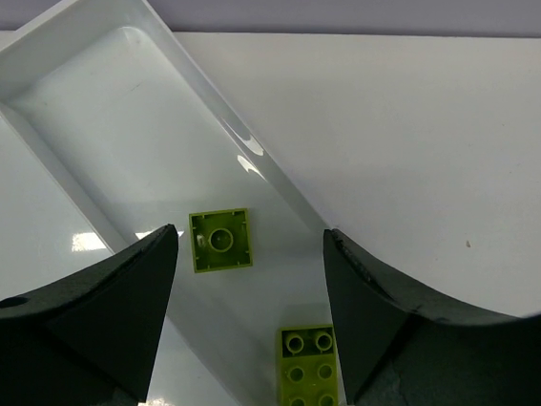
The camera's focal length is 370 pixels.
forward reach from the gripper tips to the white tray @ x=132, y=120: 3.6 in
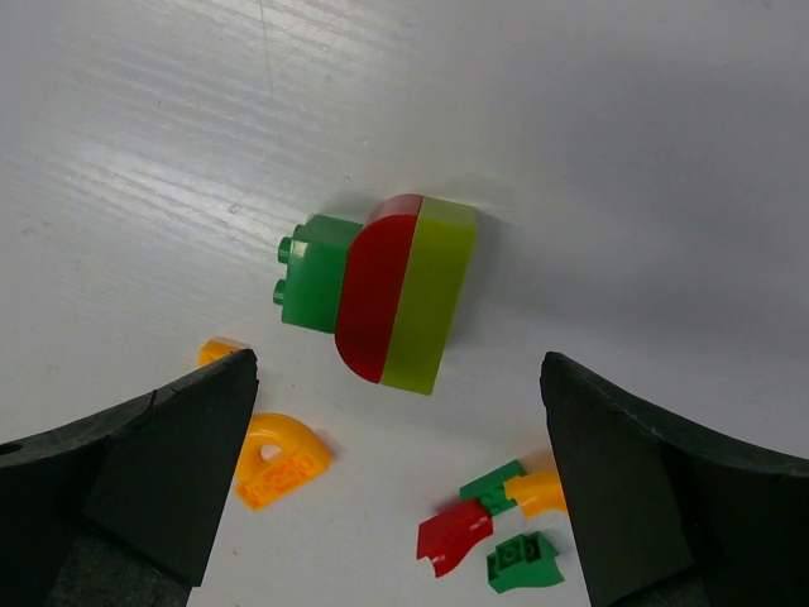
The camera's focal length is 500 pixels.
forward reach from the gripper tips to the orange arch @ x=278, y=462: 0.3 in
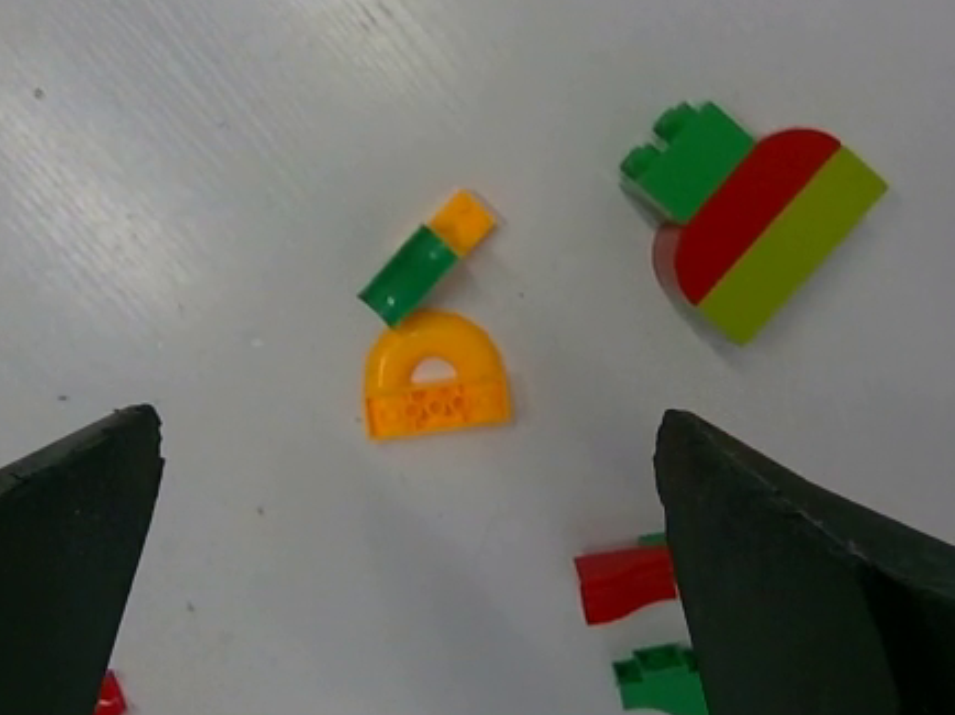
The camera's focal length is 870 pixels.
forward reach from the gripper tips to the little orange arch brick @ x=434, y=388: 3.3 in
